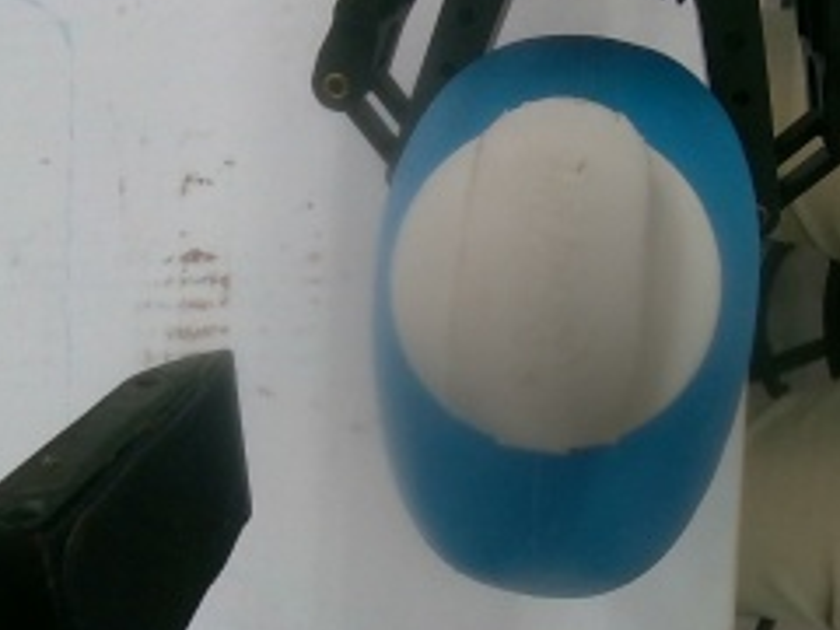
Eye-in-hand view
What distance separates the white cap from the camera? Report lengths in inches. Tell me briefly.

It's roughly 3.0 inches from the lens.

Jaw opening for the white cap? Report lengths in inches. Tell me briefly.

I'd say 1.4 inches.

